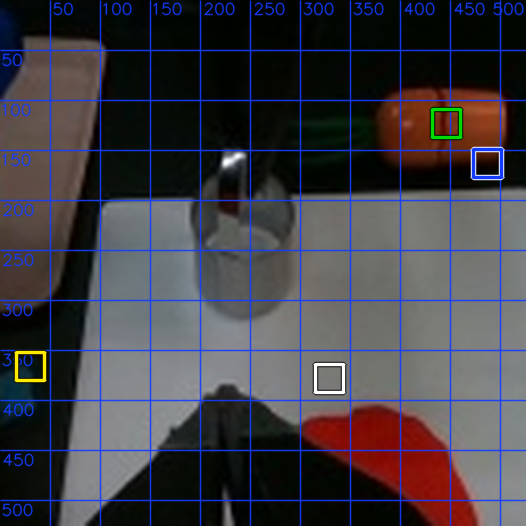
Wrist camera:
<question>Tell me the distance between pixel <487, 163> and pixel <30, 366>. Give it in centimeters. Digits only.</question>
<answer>30.2</answer>
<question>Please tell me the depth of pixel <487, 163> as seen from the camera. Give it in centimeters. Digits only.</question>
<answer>42.9</answer>
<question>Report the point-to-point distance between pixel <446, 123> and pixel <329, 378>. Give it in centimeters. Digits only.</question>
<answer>15.5</answer>
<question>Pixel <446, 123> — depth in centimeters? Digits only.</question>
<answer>40.5</answer>
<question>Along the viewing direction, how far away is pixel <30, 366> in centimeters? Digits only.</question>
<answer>32.8</answer>
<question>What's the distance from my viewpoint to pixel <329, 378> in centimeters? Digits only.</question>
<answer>32.7</answer>
